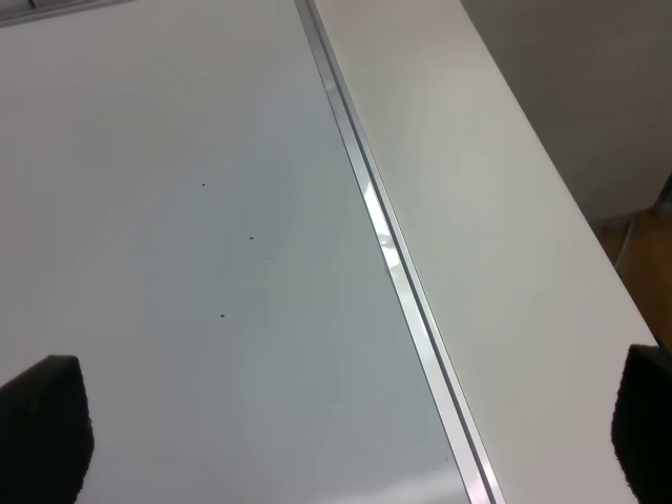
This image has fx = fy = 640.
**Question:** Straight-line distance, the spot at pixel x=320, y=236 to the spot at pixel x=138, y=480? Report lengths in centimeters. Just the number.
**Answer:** 19.4

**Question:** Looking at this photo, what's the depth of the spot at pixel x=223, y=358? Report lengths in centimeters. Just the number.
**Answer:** 39.4

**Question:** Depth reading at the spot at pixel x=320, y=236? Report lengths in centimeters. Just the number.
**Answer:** 45.2

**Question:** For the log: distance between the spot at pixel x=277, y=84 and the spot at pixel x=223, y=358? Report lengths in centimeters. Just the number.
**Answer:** 26.6

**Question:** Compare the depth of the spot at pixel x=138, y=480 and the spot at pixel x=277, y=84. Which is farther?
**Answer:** spot at pixel x=277, y=84

